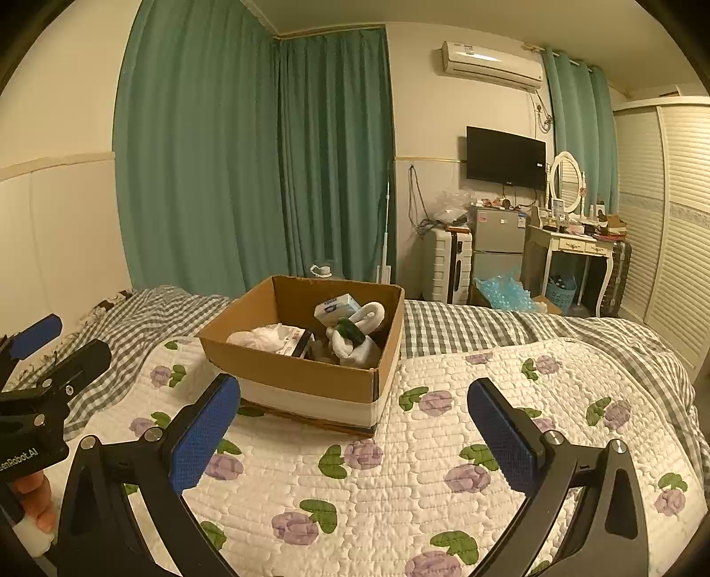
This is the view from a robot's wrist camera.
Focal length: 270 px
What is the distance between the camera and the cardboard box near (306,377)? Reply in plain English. From the lens, the cardboard box near (306,377) is about 26.0cm away.
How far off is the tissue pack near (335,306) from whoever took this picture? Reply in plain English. Measured from the camera, the tissue pack near (335,306) is 33.7cm away.
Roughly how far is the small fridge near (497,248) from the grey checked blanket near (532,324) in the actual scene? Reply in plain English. Straight-line distance, the small fridge near (497,248) to the grey checked blanket near (532,324): 140.6cm.
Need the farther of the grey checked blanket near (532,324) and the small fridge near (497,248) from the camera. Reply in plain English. When the grey checked blanket near (532,324) and the small fridge near (497,248) are compared by camera distance, the farther is the small fridge.
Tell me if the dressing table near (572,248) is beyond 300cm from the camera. no
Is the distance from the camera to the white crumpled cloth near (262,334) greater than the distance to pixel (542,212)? no
